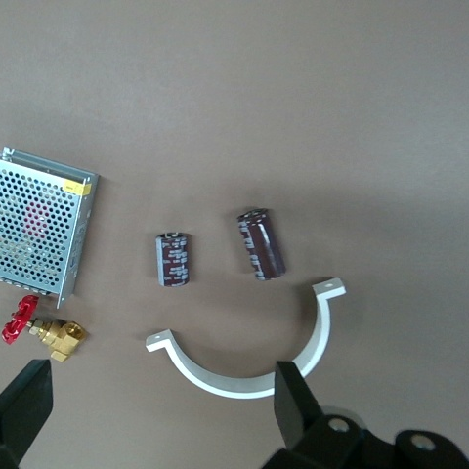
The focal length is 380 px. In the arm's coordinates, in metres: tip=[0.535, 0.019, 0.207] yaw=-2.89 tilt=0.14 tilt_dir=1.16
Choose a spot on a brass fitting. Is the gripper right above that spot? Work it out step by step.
Brass fitting: pixel (63, 337)
Where the gripper would land: (195, 258)
Error right in the picture ≈ -0.135 m
Error up in the picture ≈ -0.079 m
Picture right, in the arm's axes = (cos(yaw), sin(yaw)) = (cos(-2.89), sin(-2.89)) = (-0.969, -0.249)
Picture up, in the arm's axes = (-sin(yaw), cos(yaw)) = (0.249, -0.969)
Move = error right × picture right + error up × picture up = -0.135 × (-0.969, -0.249) + (-0.079) × (0.249, -0.969) = (0.111, 0.110) m
Target = tip + move = (0.535, 0.019) + (0.111, 0.110) = (0.646, 0.129) m
Distance to move = √(0.111² + 0.110²) = 0.156 m
Lined up (within 0.02 m)? 0.156 ≥ 0.02, so no
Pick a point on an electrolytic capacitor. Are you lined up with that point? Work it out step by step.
Electrolytic capacitor: pixel (256, 229)
Where the gripper would land: (195, 258)
Error right in the picture ≈ 0.057 m
Error up in the picture ≈ 0.034 m
Picture right, in the arm's axes = (cos(yaw), sin(yaw)) = (cos(-2.89), sin(-2.89)) = (-0.969, -0.249)
Picture up, in the arm's axes = (-sin(yaw), cos(yaw)) = (0.249, -0.969)
Move = error right × picture right + error up × picture up = 0.057 × (-0.969, -0.249) + 0.034 × (0.249, -0.969) = (-0.047, -0.047) m
Target = tip + move = (0.535, 0.019) + (-0.047, -0.047) = (0.488, -0.028) m
Distance to move = √((-0.047)² + (-0.047)²) = 0.066 m
Lined up (within 0.02 m)? 0.066 ≥ 0.02, so no
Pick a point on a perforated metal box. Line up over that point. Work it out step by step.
Perforated metal box: pixel (32, 200)
Where the gripper would land: (195, 258)
Error right in the picture ≈ -0.142 m
Error up in the picture ≈ 0.062 m
Picture right, in the arm's axes = (cos(yaw), sin(yaw)) = (cos(-2.89), sin(-2.89)) = (-0.969, -0.249)
Picture up, in the arm's axes = (-sin(yaw), cos(yaw)) = (0.249, -0.969)
Move = error right × picture right + error up × picture up = -0.142 × (-0.969, -0.249) + 0.062 × (0.249, -0.969) = (0.153, -0.025) m
Target = tip + move = (0.535, 0.019) + (0.153, -0.025) = (0.688, -0.006) m
Distance to move = √(0.153² + (-0.025)²) = 0.155 m
Already lined up (within 0.02 m)? 0.155 ≥ 0.02, so no
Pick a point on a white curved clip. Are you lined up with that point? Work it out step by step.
White curved clip: pixel (236, 388)
Where the gripper would land: (195, 258)
Error right in the picture ≈ 0.042 m
Error up in the picture ≈ -0.135 m
Picture right, in the arm's axes = (cos(yaw), sin(yaw)) = (cos(-2.89), sin(-2.89)) = (-0.969, -0.249)
Picture up, in the arm's axes = (-sin(yaw), cos(yaw)) = (0.249, -0.969)
Move = error right × picture right + error up × picture up = 0.042 × (-0.969, -0.249) + (-0.135) × (0.249, -0.969) = (-0.074, 0.120) m
Target = tip + move = (0.535, 0.019) + (-0.074, 0.120) = (0.461, 0.139) m
Distance to move = √((-0.074)² + 0.120²) = 0.141 m
Lined up (within 0.02 m)? 0.141 ≥ 0.02, so no
